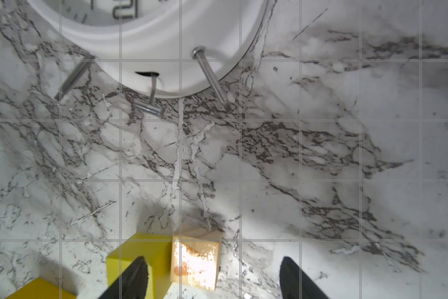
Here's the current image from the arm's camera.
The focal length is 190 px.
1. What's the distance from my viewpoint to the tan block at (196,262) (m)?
About 0.114 meters.
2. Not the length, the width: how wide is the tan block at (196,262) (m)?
That'd be about 0.030 meters.
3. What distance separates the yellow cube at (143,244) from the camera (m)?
0.121 meters from the camera.
